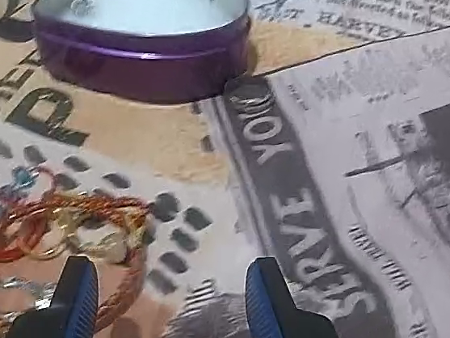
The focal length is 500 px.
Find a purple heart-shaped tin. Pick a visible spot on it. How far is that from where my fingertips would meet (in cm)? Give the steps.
Where the fingertips would meet: at (168, 287), depth ≈ 12.9 cm
Purple heart-shaped tin: at (145, 37), depth ≈ 20.2 cm
Forward = object depth - fingertip depth = 20.2 - 12.9 = 7.3 cm
Right of the fingertips ≈ -0.9 cm
Down from the fingertips ≈ -8.2 cm
Straight-line distance = √(forward² + right² + down²) = √(7.3² + (-0.9)² + (-8.2)²) = 11.0 cm
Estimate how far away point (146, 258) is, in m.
0.17
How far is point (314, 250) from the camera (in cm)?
16.6
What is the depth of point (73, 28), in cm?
21.0
